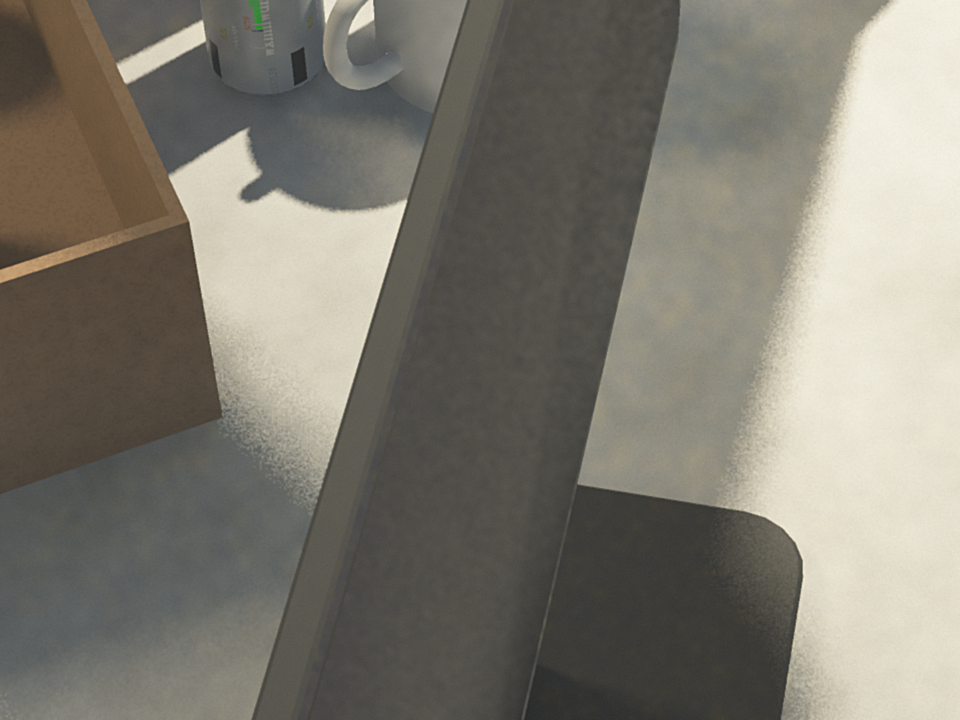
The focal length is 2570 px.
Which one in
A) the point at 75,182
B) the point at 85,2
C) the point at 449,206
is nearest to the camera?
the point at 449,206

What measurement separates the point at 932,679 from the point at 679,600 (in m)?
0.097

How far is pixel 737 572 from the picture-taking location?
0.960m

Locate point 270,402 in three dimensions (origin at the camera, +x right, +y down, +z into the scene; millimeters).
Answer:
(-84, 17, 1025)

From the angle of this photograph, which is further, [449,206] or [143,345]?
[143,345]

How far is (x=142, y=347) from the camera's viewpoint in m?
0.969

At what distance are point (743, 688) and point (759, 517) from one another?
7.5cm

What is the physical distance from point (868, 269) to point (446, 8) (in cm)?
20.5

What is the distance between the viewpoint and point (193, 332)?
38.36 inches

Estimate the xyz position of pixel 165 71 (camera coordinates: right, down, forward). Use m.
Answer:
(-0.139, -0.128, 1.137)

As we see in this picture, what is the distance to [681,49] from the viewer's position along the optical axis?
1.139 m

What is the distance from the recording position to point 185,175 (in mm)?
1100

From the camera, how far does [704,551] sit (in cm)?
96.6

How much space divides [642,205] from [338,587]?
62.8 centimetres

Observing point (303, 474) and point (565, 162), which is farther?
point (303, 474)

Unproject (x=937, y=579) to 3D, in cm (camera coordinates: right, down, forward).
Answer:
(17.2, 8.3, 96.9)

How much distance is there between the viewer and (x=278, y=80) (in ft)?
3.658

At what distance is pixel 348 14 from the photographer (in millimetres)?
1058

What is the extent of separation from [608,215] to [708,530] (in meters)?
0.173

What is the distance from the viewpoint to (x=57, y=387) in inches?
38.04

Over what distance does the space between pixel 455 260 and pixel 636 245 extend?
1.741ft

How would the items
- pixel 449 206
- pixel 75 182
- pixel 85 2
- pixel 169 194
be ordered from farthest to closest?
pixel 75 182 → pixel 85 2 → pixel 169 194 → pixel 449 206
